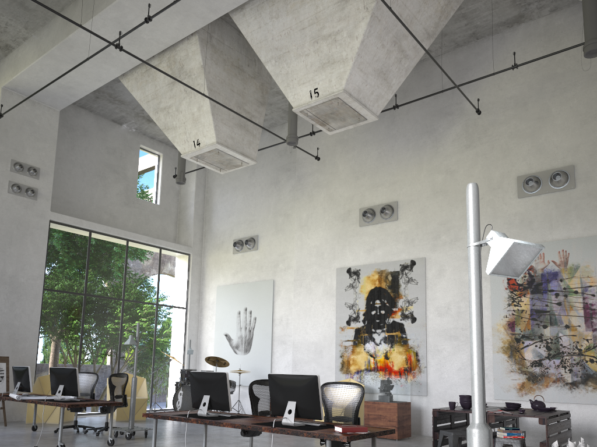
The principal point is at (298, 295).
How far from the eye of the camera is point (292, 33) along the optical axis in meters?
8.93

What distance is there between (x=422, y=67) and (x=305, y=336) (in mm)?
7040

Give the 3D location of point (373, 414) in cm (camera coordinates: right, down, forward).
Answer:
(150, 241, 1026)

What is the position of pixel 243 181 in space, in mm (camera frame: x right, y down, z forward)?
(-1696, -3531, 15931)

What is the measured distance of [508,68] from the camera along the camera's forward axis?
364 inches

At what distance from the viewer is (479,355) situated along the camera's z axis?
2114mm

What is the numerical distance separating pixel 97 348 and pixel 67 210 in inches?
696

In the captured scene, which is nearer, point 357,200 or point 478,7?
point 478,7

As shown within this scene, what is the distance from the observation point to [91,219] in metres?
14.6

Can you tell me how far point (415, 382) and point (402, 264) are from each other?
2660mm

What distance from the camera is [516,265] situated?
14568 millimetres

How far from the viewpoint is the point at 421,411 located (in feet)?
35.9

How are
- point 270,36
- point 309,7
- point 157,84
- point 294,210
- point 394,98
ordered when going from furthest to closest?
point 294,210, point 394,98, point 157,84, point 270,36, point 309,7

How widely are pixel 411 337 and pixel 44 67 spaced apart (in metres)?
10.1

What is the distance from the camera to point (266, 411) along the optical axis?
7.05 meters

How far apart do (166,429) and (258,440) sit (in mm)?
2474

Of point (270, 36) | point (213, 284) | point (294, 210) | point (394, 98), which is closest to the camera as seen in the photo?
point (270, 36)

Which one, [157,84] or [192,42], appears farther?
[157,84]

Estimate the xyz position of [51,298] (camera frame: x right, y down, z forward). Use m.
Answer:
(-12.90, 0.22, 26.70)

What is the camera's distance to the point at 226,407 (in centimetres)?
624

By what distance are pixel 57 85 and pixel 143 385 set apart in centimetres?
753

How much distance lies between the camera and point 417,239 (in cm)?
1151
